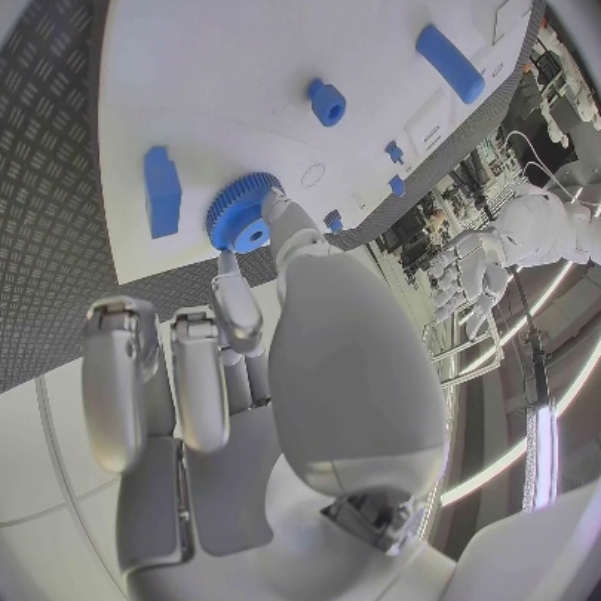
**Depth estimate for the gear seen at [242, 214], please.**
Roughly 122 mm from the viewpoint.

**Which one is less deep in the scene, the peg seen at [328, 100] or the point at [388, 143]?**
The peg seen at [328, 100] is nearer the lens.

**In this picture, how far from the camera is the point at [448, 149]?**
I'd estimate 314 mm.

**How much is the distance from the peg seen at [328, 100] to the gear seen at [242, 214]?**
Roughly 78 mm.

**Please compare the point at [324, 152] and the blue block seen at [162, 190] and say which is nearer to the camera.**
The blue block seen at [162, 190] is closer to the camera.

